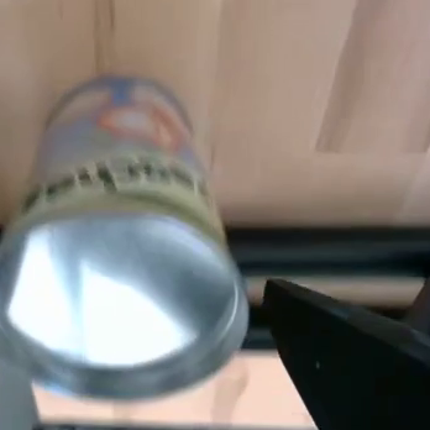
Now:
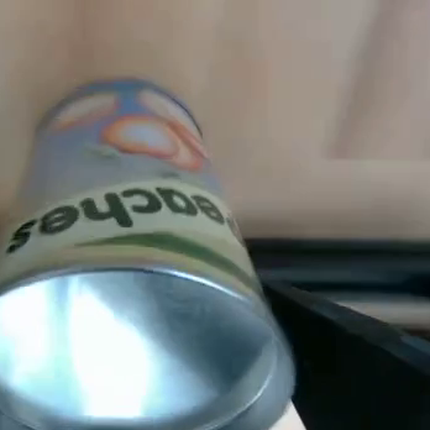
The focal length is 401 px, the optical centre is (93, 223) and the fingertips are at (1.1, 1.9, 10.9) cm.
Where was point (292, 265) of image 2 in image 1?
[288, 246]
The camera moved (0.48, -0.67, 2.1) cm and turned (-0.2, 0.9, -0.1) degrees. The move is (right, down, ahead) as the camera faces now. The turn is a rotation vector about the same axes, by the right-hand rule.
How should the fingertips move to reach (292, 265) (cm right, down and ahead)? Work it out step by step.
Same point in image 1: (288, 246)
Lens distortion: small
Corrected for the turn = (288, 246) rotated by (0.2, -0.9, 0.1) degrees = (280, 245)
Shift in y = 245 - 265 = -20 px
Pixels from centre = 245 - 223 = 22 px
Depth = (focal length * move down - pixels from centre * move ahead) / shift = (401 * (-0.67) - 22 * 2.1) / (-20) = (-268.67 - 46.2) / (-20) = -314.87 / (-20) = 15.7 cm
Right of the camera = (x - centre x) * depth / focal length = (292 - 93) * 15.7 / 401 = 7.8 cm
Down from the camera = (y - centre y) * depth / focal length = (265 - 223) * 15.7 / 401 = 1.6 cm
Offset = (right, down, depth) - fingertips = (7.8, 1.6, 15.7) - (1.1, 1.9, 10.9) = (6.7, -0.3, 4.8) cm
Is that point where the fingertips would close? no
